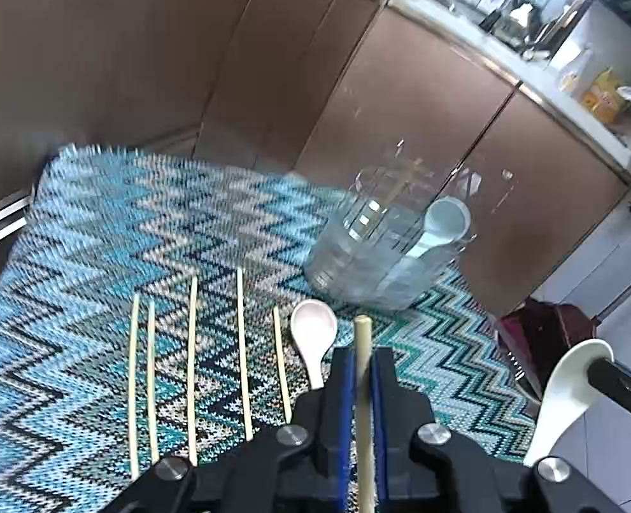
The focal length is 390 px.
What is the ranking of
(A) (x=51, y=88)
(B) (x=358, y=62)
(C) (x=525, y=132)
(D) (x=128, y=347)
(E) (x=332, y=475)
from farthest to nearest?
1. (B) (x=358, y=62)
2. (C) (x=525, y=132)
3. (A) (x=51, y=88)
4. (D) (x=128, y=347)
5. (E) (x=332, y=475)

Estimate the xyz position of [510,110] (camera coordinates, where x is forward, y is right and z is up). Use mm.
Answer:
(920, 523, 404)

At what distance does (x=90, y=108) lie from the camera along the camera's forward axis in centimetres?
40.1

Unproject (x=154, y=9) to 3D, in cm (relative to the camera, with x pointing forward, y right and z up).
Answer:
(37.4, -20.4, 29.4)

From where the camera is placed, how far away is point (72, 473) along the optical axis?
203 millimetres

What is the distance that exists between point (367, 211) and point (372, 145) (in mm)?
845

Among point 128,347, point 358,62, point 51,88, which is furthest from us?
point 358,62

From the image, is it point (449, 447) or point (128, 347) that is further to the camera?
point (128, 347)

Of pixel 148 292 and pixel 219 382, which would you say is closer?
pixel 219 382

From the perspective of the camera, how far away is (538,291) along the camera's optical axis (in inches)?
43.36

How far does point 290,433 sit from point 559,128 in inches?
43.64

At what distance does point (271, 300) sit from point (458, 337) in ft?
0.810

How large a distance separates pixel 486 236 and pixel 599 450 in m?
0.721

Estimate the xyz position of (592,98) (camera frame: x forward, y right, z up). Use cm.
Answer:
(112.0, 103.1, 61.2)

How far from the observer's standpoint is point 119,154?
0.438 meters

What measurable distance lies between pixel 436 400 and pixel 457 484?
36.0 centimetres

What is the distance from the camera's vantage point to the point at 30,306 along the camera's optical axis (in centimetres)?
26.9

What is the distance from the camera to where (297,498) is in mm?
63

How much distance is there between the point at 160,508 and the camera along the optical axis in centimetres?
5.5

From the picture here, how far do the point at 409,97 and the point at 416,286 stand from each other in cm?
79.5

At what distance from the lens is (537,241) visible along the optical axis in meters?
1.057

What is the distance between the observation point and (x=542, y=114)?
2.893ft
